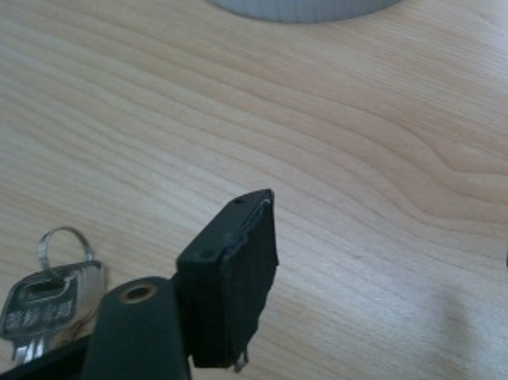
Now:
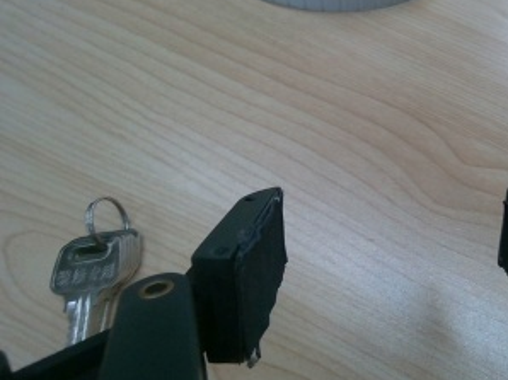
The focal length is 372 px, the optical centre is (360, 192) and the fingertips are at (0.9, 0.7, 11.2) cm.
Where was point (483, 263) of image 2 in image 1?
[480, 274]
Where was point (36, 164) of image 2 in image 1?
out of view
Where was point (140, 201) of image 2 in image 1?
[105, 229]
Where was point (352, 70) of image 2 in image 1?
[330, 80]
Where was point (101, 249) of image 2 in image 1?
[58, 285]
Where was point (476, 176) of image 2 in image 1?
[466, 182]
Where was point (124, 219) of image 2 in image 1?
[87, 250]
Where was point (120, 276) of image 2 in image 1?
[79, 314]
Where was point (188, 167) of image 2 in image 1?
[158, 190]
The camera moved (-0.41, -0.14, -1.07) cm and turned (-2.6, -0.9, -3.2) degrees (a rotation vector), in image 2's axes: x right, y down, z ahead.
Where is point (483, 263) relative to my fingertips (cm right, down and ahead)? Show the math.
In image 1: (480, 274)
Lens distortion: small
Corrected for the turn = (480, 274) rotated by (2.6, 0.9, 3.2) degrees = (481, 264)
Disparity in x = 481 − 483 = -2 px, too small to triangulate
Depth ≈ 14.7 cm
Right of the camera = (x − centre x) × depth ÷ focal length = (483 − 360) × 14.7 ÷ 372 = 4.9 cm
Down from the camera = (y − centre y) × depth ÷ focal length = (263 − 192) × 14.7 ÷ 372 = 2.8 cm
From the fingertips = (right, down, depth) − fingertips = (4.9, 2.8, 14.7) − (0.9, 0.7, 11.2) = (4.0, 2.1, 3.5) cm
Between the fingers? no
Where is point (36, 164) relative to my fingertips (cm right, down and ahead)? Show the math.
In image 1: out of view, so can't triangulate
Depth ≈ 16.0 cm
Right of the camera ≈ -14.1 cm
Down from the camera ≈ -1.2 cm
From the fingertips = (right, down, depth) − fingertips = (-14.1, -1.2, 16.0) − (0.9, 0.7, 11.2) = (-15.0, -1.9, 4.8) cm
Between the fingers? no
